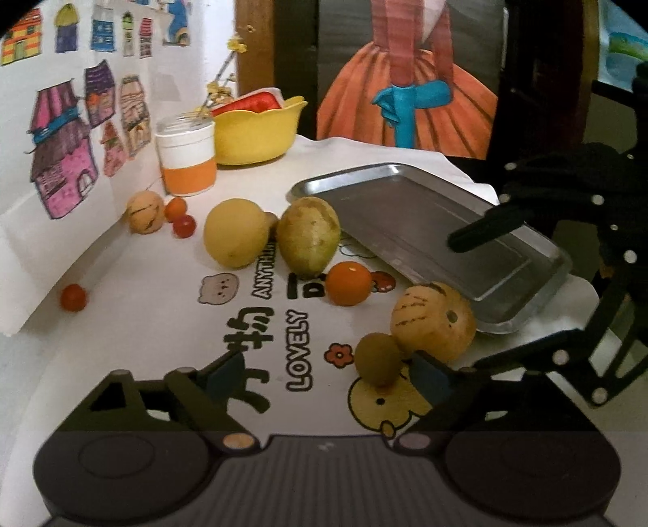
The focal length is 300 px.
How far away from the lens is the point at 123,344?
0.178 meters

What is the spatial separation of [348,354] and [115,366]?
161 millimetres

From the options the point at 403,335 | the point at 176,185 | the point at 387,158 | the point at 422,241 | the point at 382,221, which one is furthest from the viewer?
the point at 387,158

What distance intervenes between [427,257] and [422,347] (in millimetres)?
135

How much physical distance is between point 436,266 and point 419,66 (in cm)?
78.0

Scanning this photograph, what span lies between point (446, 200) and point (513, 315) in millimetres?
221

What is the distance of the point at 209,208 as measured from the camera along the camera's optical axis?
0.348m

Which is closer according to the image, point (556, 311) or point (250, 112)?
point (556, 311)

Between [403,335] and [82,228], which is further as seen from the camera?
[82,228]

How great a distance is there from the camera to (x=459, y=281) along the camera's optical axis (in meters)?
0.244

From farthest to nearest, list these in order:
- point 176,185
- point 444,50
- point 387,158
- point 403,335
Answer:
point 444,50
point 387,158
point 176,185
point 403,335

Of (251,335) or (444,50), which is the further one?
(444,50)

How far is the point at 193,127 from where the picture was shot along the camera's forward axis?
0.327 meters

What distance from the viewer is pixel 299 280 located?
0.242 meters

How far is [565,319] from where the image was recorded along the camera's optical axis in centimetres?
20.4

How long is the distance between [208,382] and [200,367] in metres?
0.076

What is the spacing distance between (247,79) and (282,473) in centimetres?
67.3

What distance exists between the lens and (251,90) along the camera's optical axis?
529mm

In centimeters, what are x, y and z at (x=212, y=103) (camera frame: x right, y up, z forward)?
(-15.8, 24.6, 33.8)

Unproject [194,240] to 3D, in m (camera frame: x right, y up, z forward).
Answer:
(-0.138, 0.043, 0.289)

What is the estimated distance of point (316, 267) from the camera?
228mm

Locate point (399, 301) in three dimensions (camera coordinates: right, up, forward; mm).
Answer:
(43, -11, 172)

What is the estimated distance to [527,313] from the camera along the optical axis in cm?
19.3
